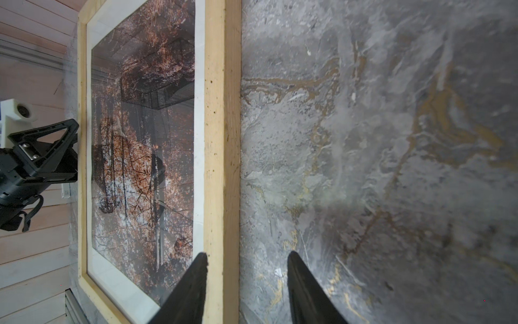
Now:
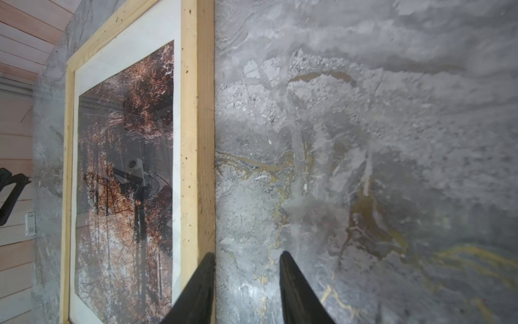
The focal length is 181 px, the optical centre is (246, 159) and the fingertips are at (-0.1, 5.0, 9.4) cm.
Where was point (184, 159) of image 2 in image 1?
[209, 83]
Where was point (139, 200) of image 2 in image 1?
[157, 144]
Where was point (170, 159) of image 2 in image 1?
[191, 92]
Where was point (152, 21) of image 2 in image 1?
out of view
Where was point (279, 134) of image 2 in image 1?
[321, 40]
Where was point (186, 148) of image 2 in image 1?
[211, 70]
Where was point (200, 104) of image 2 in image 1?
[227, 19]
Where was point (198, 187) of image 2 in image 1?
[225, 112]
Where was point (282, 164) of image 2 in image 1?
[323, 75]
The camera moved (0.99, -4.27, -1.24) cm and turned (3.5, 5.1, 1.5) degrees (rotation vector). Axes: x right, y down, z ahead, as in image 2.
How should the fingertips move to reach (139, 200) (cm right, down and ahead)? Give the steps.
Same point in image 1: (157, 144)
Lens distortion: small, but non-square pixels can throw off triangulation
Depth ~ 19.9 cm
Right of the camera ~ -11.7 cm
Down from the camera ~ 4.3 cm
Offset = (right, down, depth) - fingertips = (-11.7, 4.3, 19.9) - (-0.1, 5.0, 9.4) = (-11.6, -0.7, 10.5) cm
Between the fingers? no
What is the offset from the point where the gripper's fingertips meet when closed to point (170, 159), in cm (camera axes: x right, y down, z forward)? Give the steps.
Same point in image 1: (191, 92)
Lens distortion: small, but non-square pixels can throw off triangulation
Depth ~ 17.1 cm
Right of the camera = (x - centre x) * depth / focal length = (170 - 246) * 17.1 / 181 = -7.2 cm
Down from the camera = (y - centre y) * depth / focal length = (159 - 159) * 17.1 / 181 = 0.0 cm
Offset = (right, down, depth) - fingertips = (-7.2, 0.0, 17.1) - (-0.1, 5.0, 9.4) = (-7.1, -5.0, 7.7) cm
Between the fingers? no
